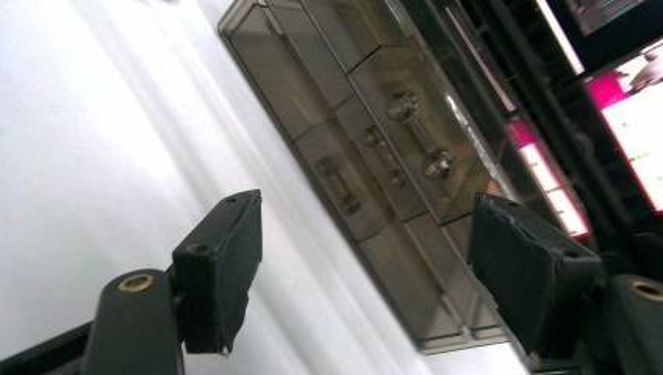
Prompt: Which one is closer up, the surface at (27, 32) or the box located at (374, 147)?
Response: the surface at (27, 32)

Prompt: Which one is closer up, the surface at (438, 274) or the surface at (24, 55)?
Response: the surface at (24, 55)

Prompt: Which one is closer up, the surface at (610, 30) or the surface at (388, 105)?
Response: the surface at (388, 105)

